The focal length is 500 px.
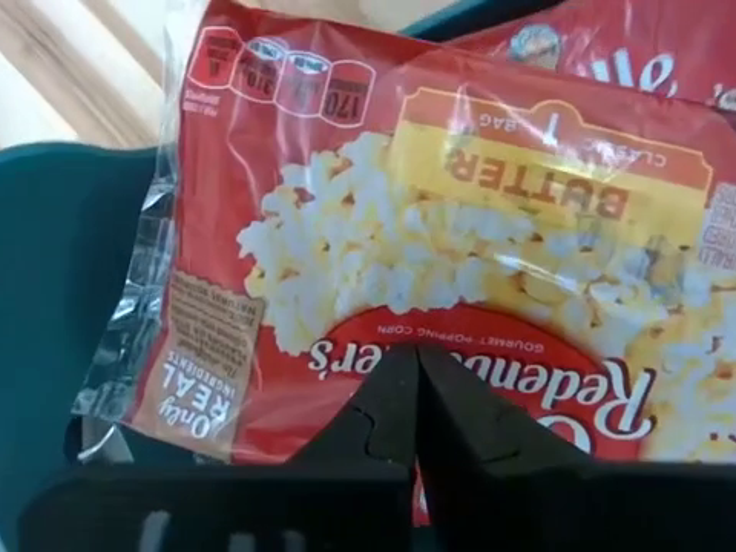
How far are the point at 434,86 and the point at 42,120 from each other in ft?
0.680

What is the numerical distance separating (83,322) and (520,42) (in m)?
0.130

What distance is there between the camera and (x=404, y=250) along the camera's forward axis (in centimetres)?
10.5

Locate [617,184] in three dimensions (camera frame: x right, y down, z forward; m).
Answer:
(0.050, -0.018, 0.101)

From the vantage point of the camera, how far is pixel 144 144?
0.219 m

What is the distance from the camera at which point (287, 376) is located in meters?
0.111

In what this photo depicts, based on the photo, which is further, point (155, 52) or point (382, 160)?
point (155, 52)

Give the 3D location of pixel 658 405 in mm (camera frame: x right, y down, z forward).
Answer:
(62, 28, 106)

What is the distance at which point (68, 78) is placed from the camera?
8.65 inches

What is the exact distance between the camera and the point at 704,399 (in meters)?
0.106

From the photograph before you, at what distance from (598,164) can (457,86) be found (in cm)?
3.3

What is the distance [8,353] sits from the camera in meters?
0.111

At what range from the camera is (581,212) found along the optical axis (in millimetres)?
101

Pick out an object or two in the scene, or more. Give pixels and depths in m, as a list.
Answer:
- top bag (482,261): 0.103 m
- basket (8,276): 0.111 m

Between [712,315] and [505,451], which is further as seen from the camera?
[712,315]

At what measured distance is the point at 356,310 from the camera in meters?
0.108

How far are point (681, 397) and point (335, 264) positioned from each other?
80mm
